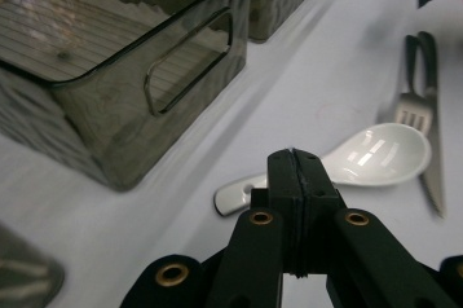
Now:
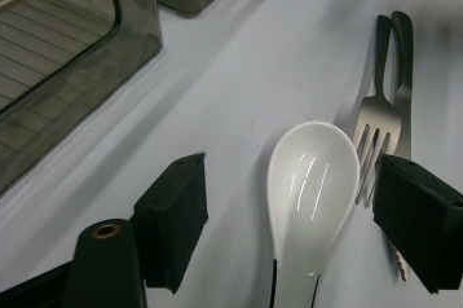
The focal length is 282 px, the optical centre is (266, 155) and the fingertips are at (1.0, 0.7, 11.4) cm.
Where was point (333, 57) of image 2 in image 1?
[372, 68]
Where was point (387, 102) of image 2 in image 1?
[419, 97]
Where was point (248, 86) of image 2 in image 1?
[311, 89]
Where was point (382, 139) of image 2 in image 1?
[417, 120]
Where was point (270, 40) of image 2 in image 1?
[323, 57]
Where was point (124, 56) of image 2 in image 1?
[227, 69]
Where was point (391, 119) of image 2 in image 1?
[423, 107]
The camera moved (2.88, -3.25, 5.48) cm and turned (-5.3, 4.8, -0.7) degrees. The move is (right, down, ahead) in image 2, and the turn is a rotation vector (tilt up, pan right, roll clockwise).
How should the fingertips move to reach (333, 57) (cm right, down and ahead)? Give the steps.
Same point in image 1: (372, 68)
Lens distortion: small
Corrected for the turn = (372, 68) rotated by (5.3, -4.8, 0.7) degrees = (350, 43)
Shift in x = 350 - 333 = 17 px
Pixels from centre = 350 - 266 = 84 px
Depth = (focal length * move right - pixels from centre * move ahead) / shift = (282 * 2.88 - 84 * 5.48) / 17 = (812.16 - 460.32) / 17 = 351.84 / 17 = 20.7 cm
Right of the camera = (x - centre x) * depth / focal length = (333 - 266) * 20.7 / 282 = 4.9 cm
Down from the camera = (y - centre y) * depth / focal length = (57 - 155) * 20.7 / 282 = -7.2 cm
From the fingertips = (right, down, depth) - fingertips = (4.9, -7.2, 20.7) - (1.0, 0.7, 11.4) = (3.9, -7.9, 9.3) cm
Between the fingers? no
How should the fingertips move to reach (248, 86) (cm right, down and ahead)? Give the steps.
Same point in image 1: (311, 89)
Lens distortion: small
Corrected for the turn = (311, 89) rotated by (5.3, -4.8, 0.7) degrees = (289, 62)
Shift in x = 289 - 248 = 41 px
Pixels from centre = 289 - 266 = 23 px
Depth = (focal length * move right - pixels from centre * move ahead) / shift = (282 * 2.88 - 23 * 5.48) / 41 = (812.16 - 126.04) / 41 = 686.12 / 41 = 16.7 cm
Right of the camera = (x - centre x) * depth / focal length = (248 - 266) * 16.7 / 282 = -1.1 cm
Down from the camera = (y - centre y) * depth / focal length = (86 - 155) * 16.7 / 282 = -4.1 cm
From the fingertips = (right, down, depth) - fingertips = (-1.1, -4.1, 16.7) - (1.0, 0.7, 11.4) = (-2.1, -4.8, 5.3) cm
Between the fingers? no
